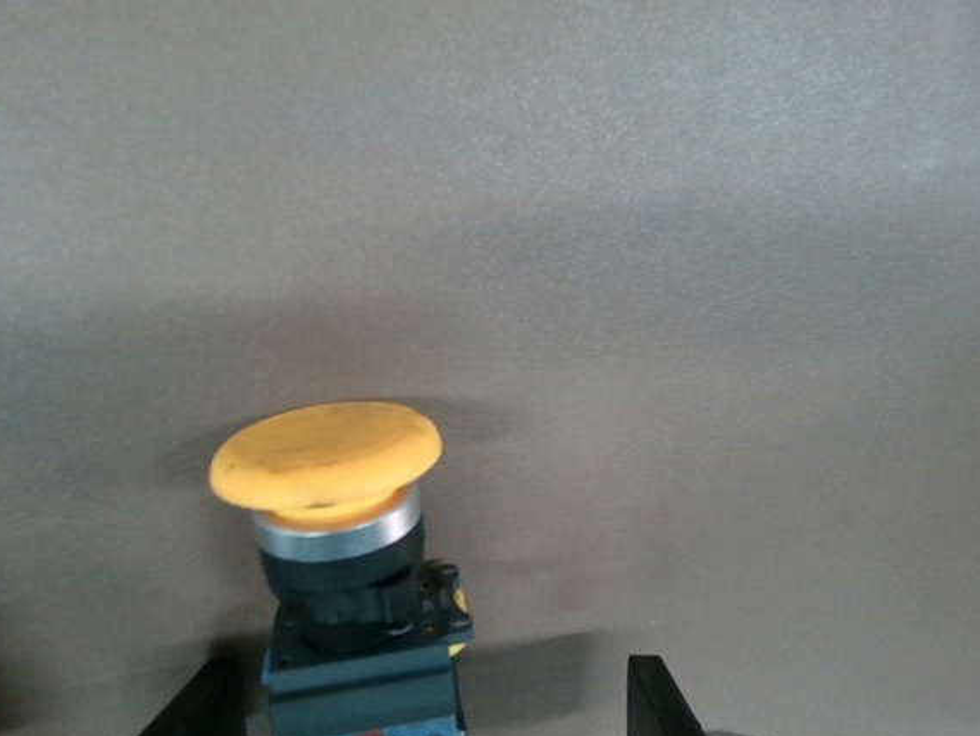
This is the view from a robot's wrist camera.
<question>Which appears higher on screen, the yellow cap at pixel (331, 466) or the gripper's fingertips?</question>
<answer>The yellow cap at pixel (331, 466).</answer>
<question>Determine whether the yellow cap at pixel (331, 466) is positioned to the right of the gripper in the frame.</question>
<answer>Nope.</answer>
